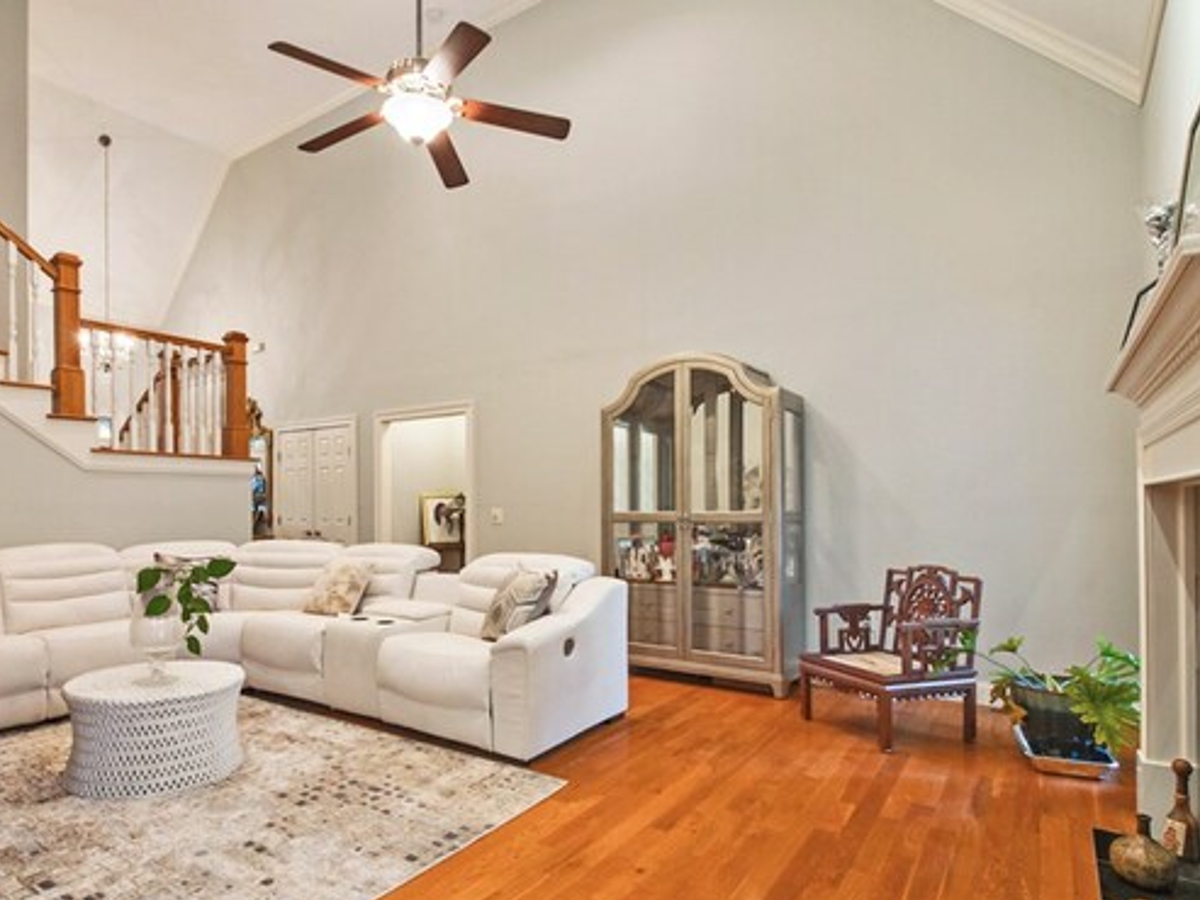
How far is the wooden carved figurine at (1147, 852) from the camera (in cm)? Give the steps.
Opposite edges: (1123, 833), (1163, 891)
Physical span ≈ 20.6 cm
Apparent span = √((1163 - 1123)² + (891 - 833)²) = 70 px
Focal length ≈ 710 px
Distance from the camera = focal length · physical span / apparent span = 710 · 20.6 / 70 = 208.9 cm
